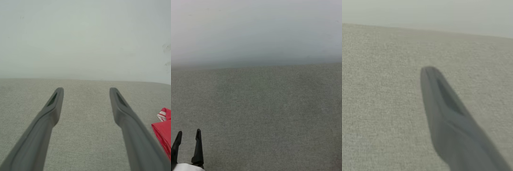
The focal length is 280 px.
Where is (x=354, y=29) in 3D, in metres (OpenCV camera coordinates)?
(-0.117, -0.091, 0.440)

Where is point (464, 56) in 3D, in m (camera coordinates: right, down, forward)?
(0.051, -0.041, 0.415)

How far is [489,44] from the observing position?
1.546 ft

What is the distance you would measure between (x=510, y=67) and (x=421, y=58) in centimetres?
12.3

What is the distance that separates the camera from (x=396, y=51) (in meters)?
0.394

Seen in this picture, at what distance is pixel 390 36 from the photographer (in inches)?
17.11

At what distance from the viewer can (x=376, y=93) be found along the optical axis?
1.007 feet

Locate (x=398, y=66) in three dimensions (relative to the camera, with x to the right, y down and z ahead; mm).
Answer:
(-37, -25, 361)

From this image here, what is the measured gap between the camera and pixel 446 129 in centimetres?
8.4

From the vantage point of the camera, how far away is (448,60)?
397mm

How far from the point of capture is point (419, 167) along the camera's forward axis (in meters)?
0.247

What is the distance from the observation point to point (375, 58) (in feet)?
1.203

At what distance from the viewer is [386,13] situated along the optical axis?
63.6 centimetres

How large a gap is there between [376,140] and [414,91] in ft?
0.282
